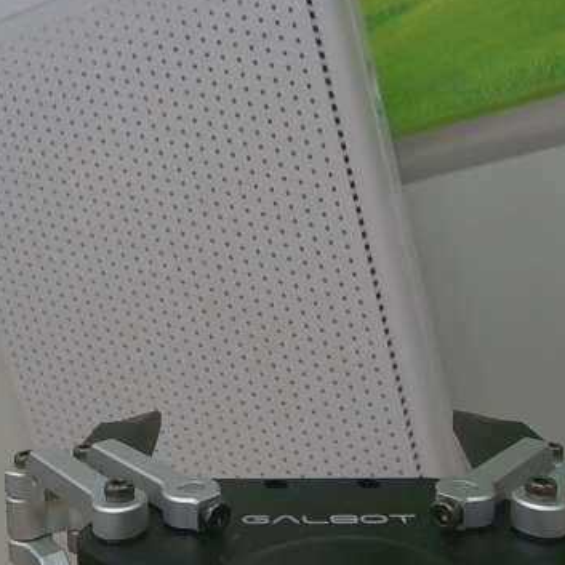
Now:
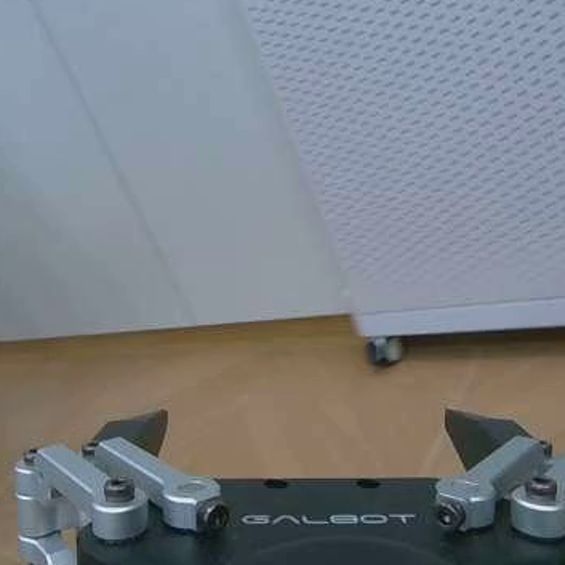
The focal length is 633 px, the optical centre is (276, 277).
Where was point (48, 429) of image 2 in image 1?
out of view
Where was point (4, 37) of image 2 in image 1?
out of view
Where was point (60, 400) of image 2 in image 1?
out of view
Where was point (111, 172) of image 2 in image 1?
out of view
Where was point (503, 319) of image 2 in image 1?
out of view
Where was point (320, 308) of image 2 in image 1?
out of view
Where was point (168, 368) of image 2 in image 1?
out of view
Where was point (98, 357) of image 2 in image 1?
out of view
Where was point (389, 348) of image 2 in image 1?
out of view
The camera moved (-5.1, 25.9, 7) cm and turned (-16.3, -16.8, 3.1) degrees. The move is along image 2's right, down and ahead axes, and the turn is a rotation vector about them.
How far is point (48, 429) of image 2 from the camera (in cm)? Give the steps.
In image 1: out of view, so can't triangulate
Estimated depth ≈ 133.4 cm
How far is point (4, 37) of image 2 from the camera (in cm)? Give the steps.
In image 1: out of view, so can't triangulate
Estimated depth ≈ 118.9 cm
